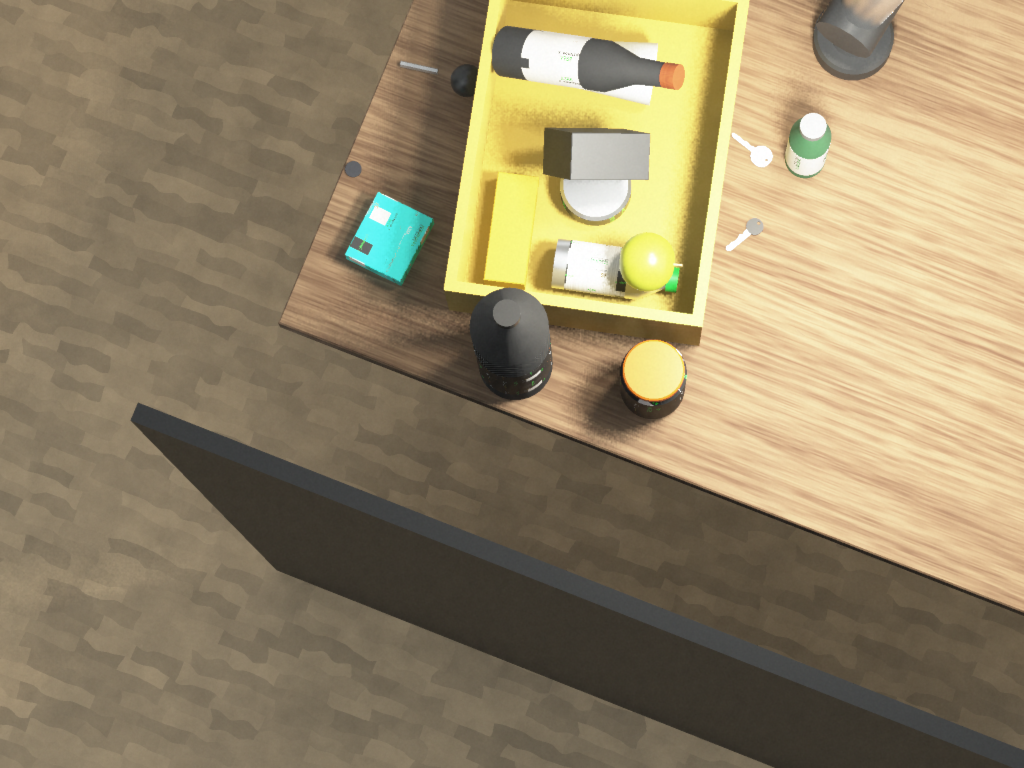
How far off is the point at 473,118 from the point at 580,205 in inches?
6.72

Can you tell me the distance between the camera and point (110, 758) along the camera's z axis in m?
4.42

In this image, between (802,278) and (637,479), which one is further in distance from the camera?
(637,479)

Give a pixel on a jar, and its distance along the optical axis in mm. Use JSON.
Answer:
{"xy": [653, 379], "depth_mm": 3509}

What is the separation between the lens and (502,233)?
3631 mm

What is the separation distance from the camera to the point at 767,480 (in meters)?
3.61

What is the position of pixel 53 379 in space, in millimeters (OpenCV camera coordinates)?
(-675, -7, 4523)

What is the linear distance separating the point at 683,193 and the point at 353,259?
1.316ft

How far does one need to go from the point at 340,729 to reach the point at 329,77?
0.97m

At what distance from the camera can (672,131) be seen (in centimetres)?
367.9

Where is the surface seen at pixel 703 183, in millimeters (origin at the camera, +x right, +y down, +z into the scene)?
(229, -239, 3667)

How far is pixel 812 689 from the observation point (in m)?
3.05

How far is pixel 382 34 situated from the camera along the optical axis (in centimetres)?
459.6

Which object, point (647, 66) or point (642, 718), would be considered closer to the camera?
point (647, 66)

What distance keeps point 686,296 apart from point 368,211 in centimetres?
39.1

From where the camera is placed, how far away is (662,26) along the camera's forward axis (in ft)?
12.14

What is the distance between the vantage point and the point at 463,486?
4476mm

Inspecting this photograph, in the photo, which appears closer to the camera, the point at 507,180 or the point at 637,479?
the point at 507,180
